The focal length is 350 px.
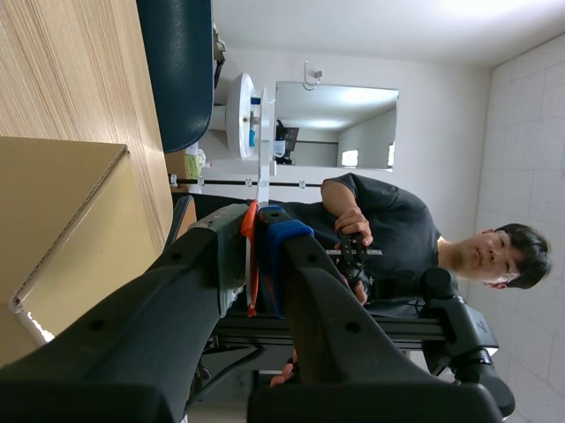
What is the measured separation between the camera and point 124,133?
40.7cm

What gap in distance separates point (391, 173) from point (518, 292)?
1.19m

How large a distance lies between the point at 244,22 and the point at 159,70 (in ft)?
6.32

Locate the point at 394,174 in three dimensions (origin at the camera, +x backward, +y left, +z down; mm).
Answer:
(-2719, -837, -273)

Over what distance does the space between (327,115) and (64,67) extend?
2.72 meters

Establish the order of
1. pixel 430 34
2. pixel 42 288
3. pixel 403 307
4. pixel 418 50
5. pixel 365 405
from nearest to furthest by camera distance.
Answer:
1. pixel 365 405
2. pixel 42 288
3. pixel 403 307
4. pixel 430 34
5. pixel 418 50

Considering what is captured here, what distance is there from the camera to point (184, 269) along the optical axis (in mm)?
82

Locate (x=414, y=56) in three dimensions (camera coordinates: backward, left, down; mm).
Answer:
(-2524, -933, -1127)

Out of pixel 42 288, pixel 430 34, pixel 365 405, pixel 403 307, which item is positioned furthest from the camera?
pixel 430 34

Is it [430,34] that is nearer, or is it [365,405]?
[365,405]

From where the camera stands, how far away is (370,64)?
2586 millimetres

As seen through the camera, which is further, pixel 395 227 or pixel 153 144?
pixel 395 227

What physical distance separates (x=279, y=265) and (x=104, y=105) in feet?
1.11

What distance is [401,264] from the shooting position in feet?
3.51

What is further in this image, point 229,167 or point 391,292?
point 229,167

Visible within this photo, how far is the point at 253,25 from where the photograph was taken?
7.243 ft

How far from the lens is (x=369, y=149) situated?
291.7 centimetres

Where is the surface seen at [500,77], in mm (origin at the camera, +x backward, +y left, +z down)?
(-2520, -1568, -980)

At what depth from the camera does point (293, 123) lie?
9.643 feet

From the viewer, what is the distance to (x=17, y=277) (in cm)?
11.2

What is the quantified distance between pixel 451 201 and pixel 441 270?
1968mm

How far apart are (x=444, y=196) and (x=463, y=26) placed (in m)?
1.23

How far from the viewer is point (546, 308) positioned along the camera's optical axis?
205.0cm
